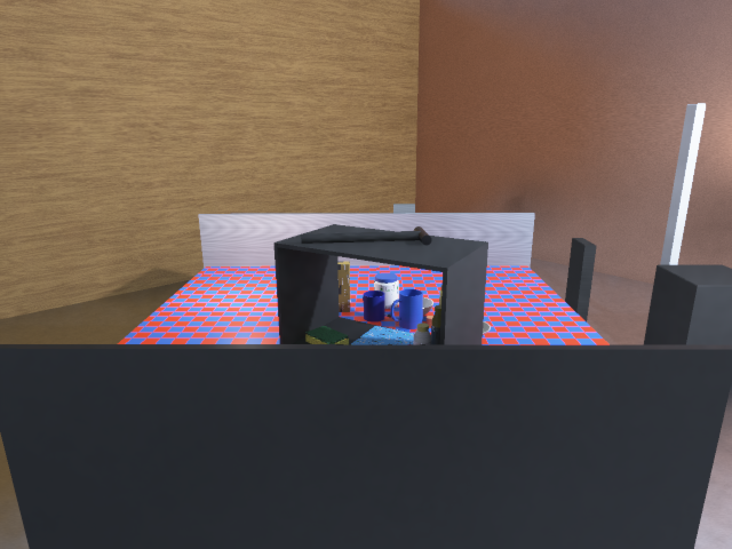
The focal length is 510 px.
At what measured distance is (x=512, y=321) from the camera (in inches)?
63.97

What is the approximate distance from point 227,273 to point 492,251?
1144 millimetres

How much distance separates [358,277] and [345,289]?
40.4cm

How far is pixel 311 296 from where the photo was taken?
1499mm

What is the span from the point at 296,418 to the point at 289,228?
130.4 cm

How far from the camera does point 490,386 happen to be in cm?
98.7

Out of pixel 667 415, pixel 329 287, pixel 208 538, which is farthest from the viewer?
pixel 329 287

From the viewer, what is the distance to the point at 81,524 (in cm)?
110.0

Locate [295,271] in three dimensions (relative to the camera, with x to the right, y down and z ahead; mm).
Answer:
(-195, -8, 1415)

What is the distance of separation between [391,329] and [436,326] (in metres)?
0.19

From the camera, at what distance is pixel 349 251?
1.25 meters

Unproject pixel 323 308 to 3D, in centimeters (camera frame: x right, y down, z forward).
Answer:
(-13.1, 10.3, 156.0)

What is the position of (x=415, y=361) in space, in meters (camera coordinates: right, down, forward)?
(0.095, 0.167, 0.974)

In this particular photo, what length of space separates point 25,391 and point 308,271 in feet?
2.38

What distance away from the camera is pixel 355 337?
148.7 centimetres

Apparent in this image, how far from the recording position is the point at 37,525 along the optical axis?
1.10m

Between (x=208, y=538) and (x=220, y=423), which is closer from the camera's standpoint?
(x=220, y=423)

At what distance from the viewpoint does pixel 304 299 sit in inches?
57.92

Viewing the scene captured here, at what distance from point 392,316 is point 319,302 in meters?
0.23

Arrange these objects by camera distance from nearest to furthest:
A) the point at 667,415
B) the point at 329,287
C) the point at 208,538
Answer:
the point at 667,415 < the point at 208,538 < the point at 329,287

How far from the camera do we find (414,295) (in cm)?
161.1

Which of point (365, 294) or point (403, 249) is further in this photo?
point (365, 294)

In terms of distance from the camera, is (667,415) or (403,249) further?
(403,249)
